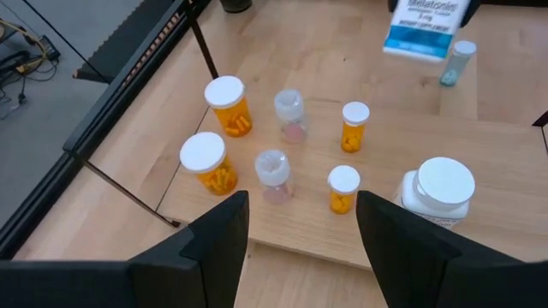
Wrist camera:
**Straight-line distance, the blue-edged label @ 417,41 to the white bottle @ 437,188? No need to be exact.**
Approximately 11 cm.

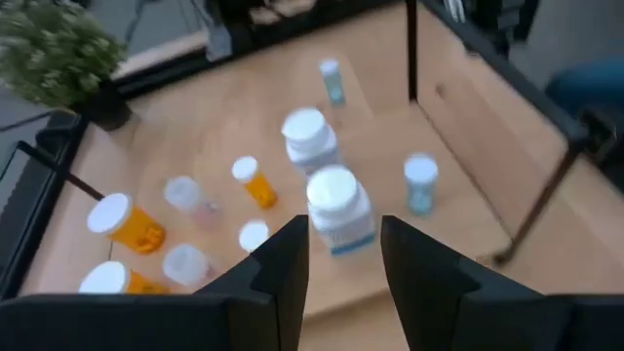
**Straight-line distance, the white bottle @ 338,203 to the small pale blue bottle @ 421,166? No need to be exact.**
Approximately 8 cm.

